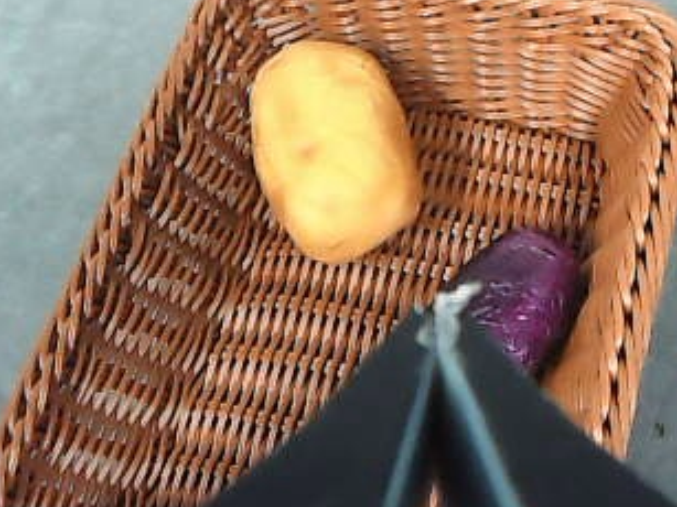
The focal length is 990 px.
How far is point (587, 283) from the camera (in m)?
0.34
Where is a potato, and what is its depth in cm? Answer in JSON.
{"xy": [334, 148], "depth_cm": 33.9}
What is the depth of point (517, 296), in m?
0.32
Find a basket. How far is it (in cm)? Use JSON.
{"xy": [148, 318], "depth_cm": 35.6}
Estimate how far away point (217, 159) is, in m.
0.38
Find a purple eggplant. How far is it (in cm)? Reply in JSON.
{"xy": [521, 294], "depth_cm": 32.4}
